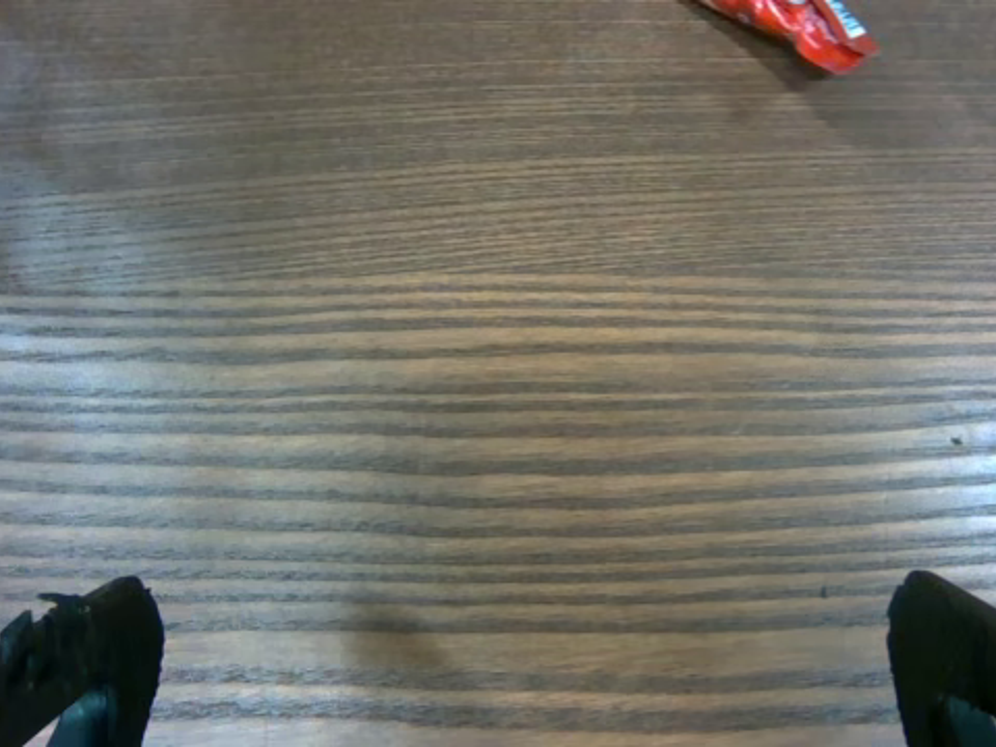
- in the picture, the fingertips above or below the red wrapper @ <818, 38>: below
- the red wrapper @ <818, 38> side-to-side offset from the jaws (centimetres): right by 8.5
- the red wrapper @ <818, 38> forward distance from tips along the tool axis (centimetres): 15.8
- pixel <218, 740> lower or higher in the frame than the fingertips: lower
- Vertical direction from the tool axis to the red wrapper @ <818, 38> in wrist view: up
